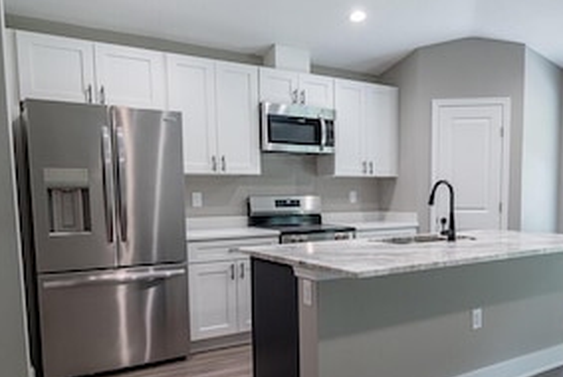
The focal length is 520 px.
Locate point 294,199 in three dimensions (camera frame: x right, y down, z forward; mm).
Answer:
(166, 127, 4967)

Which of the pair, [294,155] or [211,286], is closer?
[211,286]

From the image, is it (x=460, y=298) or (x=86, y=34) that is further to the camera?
(x=86, y=34)

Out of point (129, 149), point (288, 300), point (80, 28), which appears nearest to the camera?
point (288, 300)

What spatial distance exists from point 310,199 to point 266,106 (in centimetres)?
102

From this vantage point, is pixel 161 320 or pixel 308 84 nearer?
pixel 161 320

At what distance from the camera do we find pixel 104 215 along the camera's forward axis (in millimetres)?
3571

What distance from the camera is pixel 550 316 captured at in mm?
3165

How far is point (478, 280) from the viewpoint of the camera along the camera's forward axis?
2851 mm

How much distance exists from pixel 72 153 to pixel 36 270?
0.76 m

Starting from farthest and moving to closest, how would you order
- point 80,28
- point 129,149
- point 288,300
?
1. point 80,28
2. point 129,149
3. point 288,300

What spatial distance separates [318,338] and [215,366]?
1.55 meters

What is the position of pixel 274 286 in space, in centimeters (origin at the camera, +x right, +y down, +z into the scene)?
(-2, 53, 272)

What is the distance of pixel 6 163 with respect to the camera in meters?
2.15

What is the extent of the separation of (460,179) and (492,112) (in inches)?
27.1

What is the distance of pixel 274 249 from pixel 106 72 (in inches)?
84.0

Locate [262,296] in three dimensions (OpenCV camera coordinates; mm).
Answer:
(-81, 607, 2845)

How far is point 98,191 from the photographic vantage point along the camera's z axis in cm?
357

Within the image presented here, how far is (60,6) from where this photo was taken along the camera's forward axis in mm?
4030

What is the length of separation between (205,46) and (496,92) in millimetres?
2640

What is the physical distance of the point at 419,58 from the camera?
4.94 m

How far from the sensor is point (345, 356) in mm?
2413

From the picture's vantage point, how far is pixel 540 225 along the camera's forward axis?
4.79 metres
